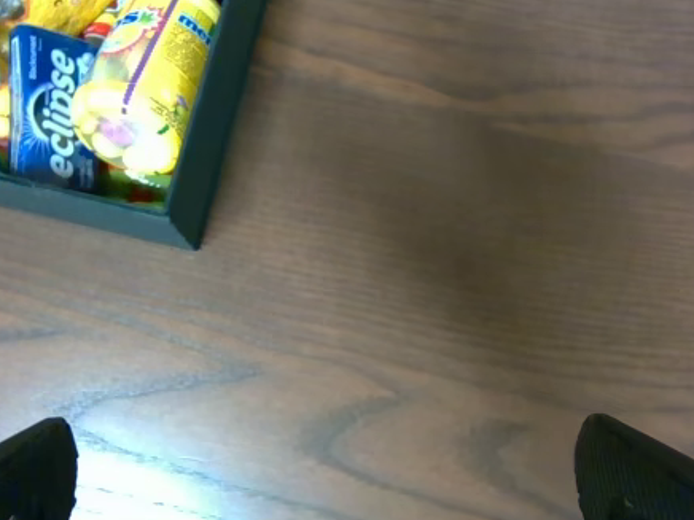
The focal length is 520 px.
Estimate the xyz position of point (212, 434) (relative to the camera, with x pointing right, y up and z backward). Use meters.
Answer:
(-0.075, -0.097, -0.280)

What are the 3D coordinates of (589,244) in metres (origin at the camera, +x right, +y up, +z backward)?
(0.151, 0.010, -0.329)

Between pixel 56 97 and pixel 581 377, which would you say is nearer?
pixel 56 97

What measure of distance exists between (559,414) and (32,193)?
306 mm

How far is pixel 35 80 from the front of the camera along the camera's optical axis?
0.23 meters

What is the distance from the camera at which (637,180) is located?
0.34 metres

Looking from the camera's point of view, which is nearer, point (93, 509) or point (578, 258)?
point (93, 509)

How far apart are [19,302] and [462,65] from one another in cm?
30.5

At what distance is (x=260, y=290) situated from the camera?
0.976 ft

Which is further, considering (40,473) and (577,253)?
(577,253)

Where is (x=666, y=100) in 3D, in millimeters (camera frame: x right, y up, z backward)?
(212, 106, -354)

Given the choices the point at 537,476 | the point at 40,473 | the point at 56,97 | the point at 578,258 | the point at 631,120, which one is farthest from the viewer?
the point at 631,120

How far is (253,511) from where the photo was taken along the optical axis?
277 millimetres

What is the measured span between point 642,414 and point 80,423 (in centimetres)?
32.5

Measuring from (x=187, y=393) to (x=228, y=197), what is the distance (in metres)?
0.12

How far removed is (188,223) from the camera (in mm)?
258

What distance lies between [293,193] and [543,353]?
0.583ft

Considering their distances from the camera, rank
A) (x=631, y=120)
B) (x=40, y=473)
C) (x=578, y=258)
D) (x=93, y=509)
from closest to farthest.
(x=40, y=473) → (x=93, y=509) → (x=578, y=258) → (x=631, y=120)

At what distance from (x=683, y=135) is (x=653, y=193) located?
4.7cm

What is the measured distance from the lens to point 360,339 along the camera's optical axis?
0.985 feet

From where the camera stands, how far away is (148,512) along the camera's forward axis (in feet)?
0.88

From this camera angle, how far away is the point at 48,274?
0.931ft

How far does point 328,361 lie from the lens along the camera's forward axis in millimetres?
296
